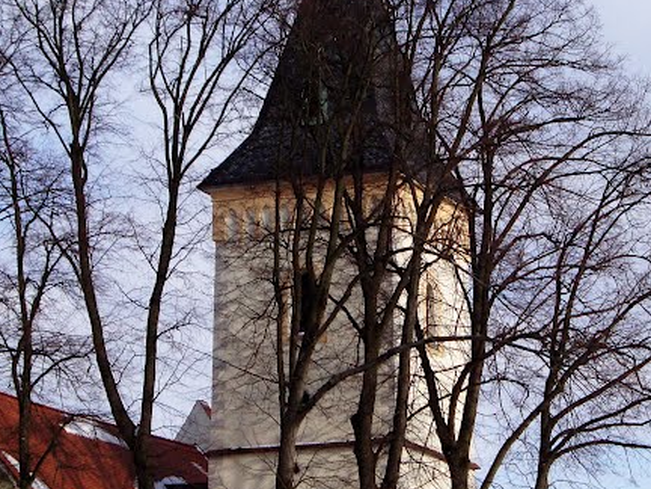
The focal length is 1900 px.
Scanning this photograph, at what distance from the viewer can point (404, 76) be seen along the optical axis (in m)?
32.1

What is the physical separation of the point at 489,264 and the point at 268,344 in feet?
28.1

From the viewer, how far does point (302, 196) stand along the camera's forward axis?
3341 cm

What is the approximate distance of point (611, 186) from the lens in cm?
3248

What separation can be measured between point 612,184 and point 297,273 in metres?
5.63

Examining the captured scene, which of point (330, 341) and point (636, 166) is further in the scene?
point (330, 341)

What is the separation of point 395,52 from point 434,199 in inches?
102

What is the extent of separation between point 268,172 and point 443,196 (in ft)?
24.5

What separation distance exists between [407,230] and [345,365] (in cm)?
413

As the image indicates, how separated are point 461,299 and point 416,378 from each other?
7.62 ft

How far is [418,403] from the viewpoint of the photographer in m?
39.4

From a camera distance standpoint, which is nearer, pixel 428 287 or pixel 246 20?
pixel 246 20

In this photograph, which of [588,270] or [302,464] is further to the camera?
[302,464]

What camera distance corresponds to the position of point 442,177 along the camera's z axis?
31422 mm

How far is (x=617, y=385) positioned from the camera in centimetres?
3245

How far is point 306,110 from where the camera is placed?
33.5 metres

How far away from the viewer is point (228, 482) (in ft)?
130

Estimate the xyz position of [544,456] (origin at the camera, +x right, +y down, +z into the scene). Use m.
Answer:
(3.98, 3.83, 34.13)

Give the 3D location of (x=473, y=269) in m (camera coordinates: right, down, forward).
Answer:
(2.55, 0.42, 32.61)

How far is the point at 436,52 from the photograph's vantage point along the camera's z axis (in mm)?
32047

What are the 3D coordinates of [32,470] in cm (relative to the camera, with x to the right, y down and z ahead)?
(-530, 407, 3441)
